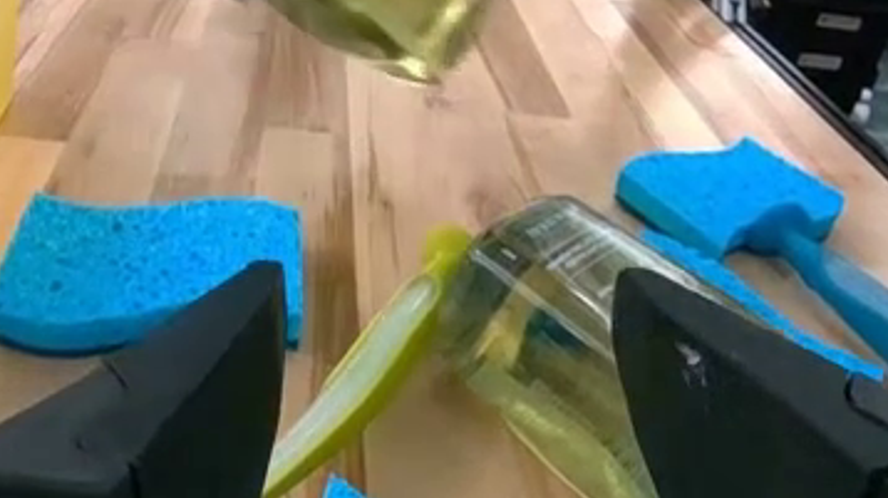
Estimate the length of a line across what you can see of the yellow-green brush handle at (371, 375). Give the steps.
Physical size ≈ 2.3 cm
Edge pixels: (344, 354), (395, 393)
Size in the image = √((395 - 344)² + (393 - 354)²) = 64 px
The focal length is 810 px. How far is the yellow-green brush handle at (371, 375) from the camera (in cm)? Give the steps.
Depth = focal length · physical size / size in the image = 810 · 2.3 / 64 = 29.1 cm
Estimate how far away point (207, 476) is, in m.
0.072
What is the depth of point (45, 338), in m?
0.279
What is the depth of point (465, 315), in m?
0.291
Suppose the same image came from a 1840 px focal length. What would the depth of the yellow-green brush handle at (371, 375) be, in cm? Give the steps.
Depth = focal length · physical size / size in the image = 1840 · 2.3 / 64 = 66.1 cm
